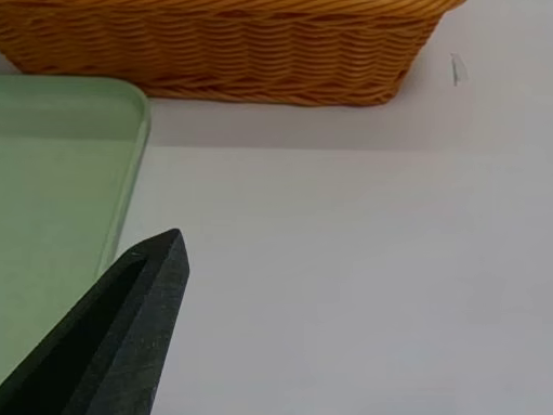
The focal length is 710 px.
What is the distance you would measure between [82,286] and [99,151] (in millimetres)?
98

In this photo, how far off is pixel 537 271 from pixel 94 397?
290mm

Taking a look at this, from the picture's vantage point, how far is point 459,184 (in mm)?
385

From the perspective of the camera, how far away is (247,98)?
0.439 meters

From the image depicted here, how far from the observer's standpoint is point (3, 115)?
0.436m

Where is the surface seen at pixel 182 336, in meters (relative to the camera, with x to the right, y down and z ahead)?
(-0.041, 0.058, 0.320)

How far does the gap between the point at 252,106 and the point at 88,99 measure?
0.094 m

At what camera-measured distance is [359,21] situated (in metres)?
0.367

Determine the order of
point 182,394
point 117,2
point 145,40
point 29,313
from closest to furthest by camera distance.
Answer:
1. point 182,394
2. point 29,313
3. point 117,2
4. point 145,40

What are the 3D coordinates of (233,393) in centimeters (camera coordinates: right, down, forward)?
(-1.8, 7.8, 29.6)

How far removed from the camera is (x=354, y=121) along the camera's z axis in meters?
0.428

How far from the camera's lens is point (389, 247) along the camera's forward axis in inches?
13.89

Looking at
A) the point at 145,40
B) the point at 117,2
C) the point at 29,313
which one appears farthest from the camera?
the point at 145,40

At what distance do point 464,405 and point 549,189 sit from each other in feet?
0.502

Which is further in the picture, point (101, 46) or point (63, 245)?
point (101, 46)

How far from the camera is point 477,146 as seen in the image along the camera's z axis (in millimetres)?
408

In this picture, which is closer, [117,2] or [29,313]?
[29,313]

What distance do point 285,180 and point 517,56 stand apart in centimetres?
19.9

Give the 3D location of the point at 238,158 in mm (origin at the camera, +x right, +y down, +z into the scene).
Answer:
(-19, -26, 406)

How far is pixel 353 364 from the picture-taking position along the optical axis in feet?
0.991

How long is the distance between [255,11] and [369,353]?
0.179m

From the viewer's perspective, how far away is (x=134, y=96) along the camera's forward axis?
43.1 centimetres

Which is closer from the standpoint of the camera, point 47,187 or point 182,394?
point 182,394
